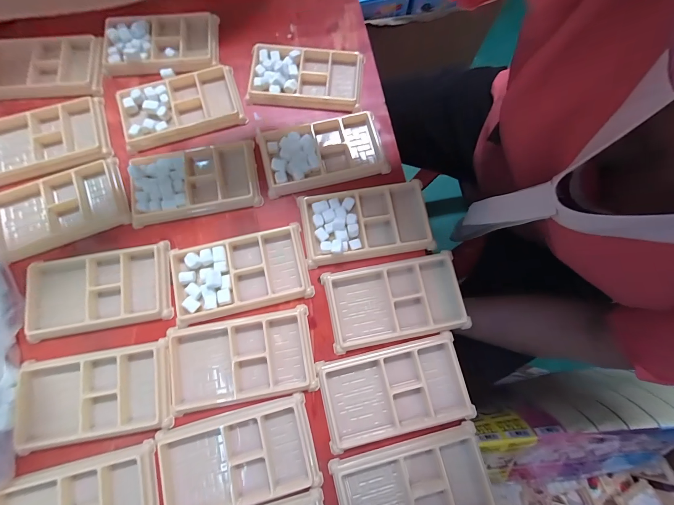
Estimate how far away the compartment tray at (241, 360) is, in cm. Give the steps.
Edge pixels: (168, 374), (311, 347)
Real size ≈ 14.1 cm
Size in pixels = sqrt((311 - 168)^2 + (374 - 347)^2) = 146 px
Focal length ≈ 300 px
Distance = focal length * real size / size in pixels = 300 * 14.1 / 146 = 29.0 cm
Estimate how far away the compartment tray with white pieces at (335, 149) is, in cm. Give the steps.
Edge pixels: (262, 166), (380, 139)
Real size ≈ 13.4 cm
Size in pixels = sqrt((380 - 262)^2 + (166 - 139)^2) = 121 px
Distance = focal length * real size / size in pixels = 300 * 13.4 / 121 = 33.2 cm
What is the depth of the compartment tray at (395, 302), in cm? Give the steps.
Edge pixels: (329, 313), (459, 289)
Real size ≈ 13.4 cm
Size in pixels = sqrt((459 - 329)^2 + (313 - 289)^2) = 132 px
Distance = focal length * real size / size in pixels = 300 * 13.4 / 132 = 30.5 cm
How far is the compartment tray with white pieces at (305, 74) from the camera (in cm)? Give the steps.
Edge pixels: (250, 73), (361, 82)
Real size ≈ 13.2 cm
Size in pixels = sqrt((361 - 250)^2 + (82 - 73)^2) = 111 px
Distance = focal length * real size / size in pixels = 300 * 13.2 / 111 = 35.7 cm
